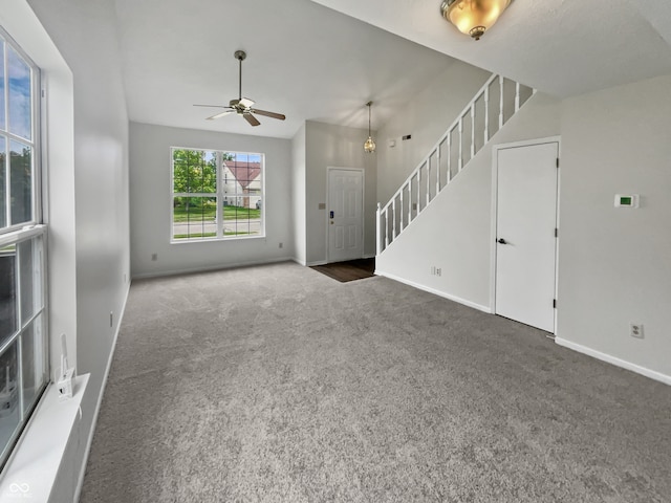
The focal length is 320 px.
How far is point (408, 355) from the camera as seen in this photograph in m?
2.88

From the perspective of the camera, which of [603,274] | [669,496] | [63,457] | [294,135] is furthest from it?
[294,135]

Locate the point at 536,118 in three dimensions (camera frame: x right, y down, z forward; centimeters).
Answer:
(206, -136, 332)

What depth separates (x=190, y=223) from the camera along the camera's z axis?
617 cm

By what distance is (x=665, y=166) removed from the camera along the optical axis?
242 cm

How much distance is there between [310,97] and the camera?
18.0ft

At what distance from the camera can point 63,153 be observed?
4.83 ft

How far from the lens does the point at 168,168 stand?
5.80m

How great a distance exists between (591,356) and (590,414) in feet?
3.38

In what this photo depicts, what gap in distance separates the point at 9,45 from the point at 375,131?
21.9 feet

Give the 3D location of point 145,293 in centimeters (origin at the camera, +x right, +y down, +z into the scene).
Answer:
(-280, 62, 475)

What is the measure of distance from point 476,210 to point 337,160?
351 centimetres

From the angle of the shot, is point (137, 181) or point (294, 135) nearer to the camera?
point (137, 181)

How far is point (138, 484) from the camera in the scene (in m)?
1.56

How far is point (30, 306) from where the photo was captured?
1.37 m

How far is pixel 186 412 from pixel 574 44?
353 cm

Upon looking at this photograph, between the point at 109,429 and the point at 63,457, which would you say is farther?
the point at 109,429

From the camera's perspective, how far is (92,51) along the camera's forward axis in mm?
2084

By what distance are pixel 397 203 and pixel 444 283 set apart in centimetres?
264

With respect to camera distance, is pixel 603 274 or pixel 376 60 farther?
pixel 376 60

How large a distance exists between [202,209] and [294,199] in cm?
183

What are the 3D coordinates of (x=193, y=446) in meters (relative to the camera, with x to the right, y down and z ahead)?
(-0.79, 1.09, 1.80)

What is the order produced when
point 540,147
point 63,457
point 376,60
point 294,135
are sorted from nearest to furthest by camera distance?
point 63,457 < point 540,147 < point 376,60 < point 294,135
